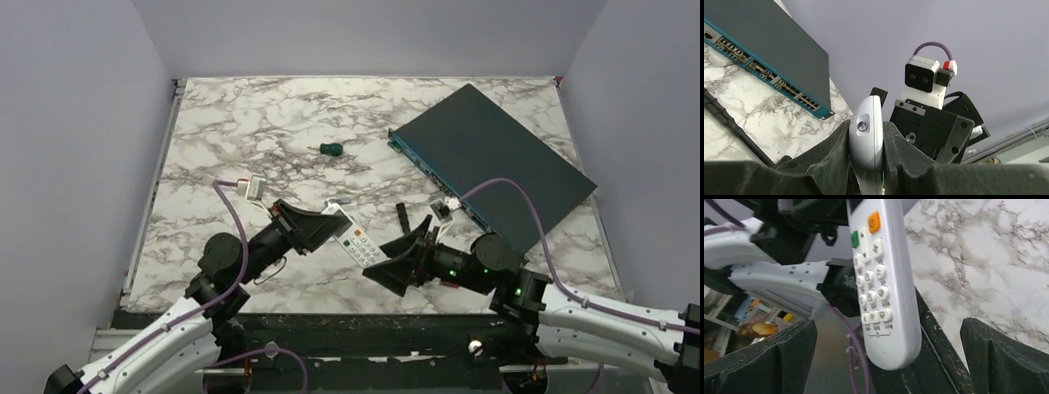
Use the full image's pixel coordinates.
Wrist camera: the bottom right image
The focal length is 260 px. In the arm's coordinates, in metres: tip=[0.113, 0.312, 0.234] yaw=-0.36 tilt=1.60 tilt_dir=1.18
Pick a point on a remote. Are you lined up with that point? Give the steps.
Remote: at (882, 269)
Going straight down, the gripper lands at: (887, 325)
Error right in the picture ≈ 0.022 m
Error up in the picture ≈ 0.008 m
Picture right, in the arm's axes = (cos(yaw), sin(yaw)) = (cos(-0.36), sin(-0.36)) = (0.936, -0.352)
Picture up, in the arm's axes = (-sin(yaw), cos(yaw)) = (0.352, 0.936)
Move = error right · picture right + error up · picture up = 0.022 · (0.936, -0.352) + 0.008 · (0.352, 0.936) = (0.023, 0.000) m
Goal = tip + move = (0.113, 0.312) + (0.023, 0.000) = (0.136, 0.312) m
Length of the move = √(0.023² + 0.000²) = 0.023 m
Lined up (within 0.02 m)? 0.023 ≥ 0.02, so no
